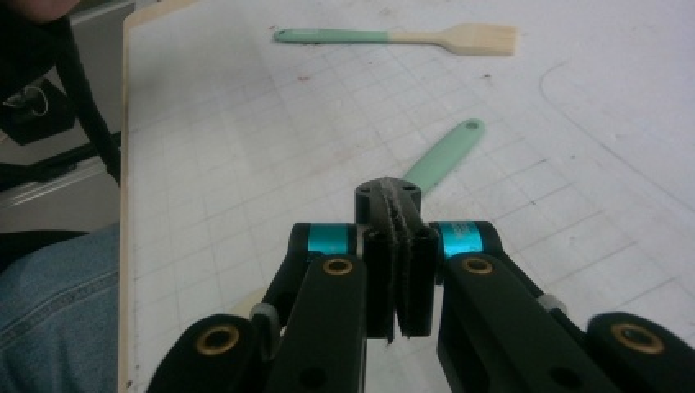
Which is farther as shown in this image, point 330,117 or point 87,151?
point 87,151

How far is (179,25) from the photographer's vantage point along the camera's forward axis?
382 millimetres

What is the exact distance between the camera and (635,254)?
16.0cm

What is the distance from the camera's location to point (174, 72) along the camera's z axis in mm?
327

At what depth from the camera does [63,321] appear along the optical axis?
27.3 cm

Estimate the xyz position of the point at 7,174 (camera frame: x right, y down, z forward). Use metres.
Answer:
(-1.209, -0.076, 1.255)

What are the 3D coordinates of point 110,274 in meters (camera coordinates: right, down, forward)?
(-0.195, 0.064, 0.290)

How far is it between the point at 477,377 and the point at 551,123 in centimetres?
19.6

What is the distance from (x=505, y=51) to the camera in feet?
0.839

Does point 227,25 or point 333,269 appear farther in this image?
point 227,25

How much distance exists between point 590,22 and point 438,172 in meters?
0.185

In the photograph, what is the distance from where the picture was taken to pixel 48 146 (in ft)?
4.606

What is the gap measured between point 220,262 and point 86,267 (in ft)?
0.561

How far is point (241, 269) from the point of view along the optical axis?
192 millimetres

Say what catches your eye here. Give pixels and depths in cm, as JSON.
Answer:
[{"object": "handle", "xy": [446, 151], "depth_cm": 20.5}]

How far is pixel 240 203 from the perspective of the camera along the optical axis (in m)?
0.219

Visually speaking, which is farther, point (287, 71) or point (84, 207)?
point (84, 207)

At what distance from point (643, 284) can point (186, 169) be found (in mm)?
264
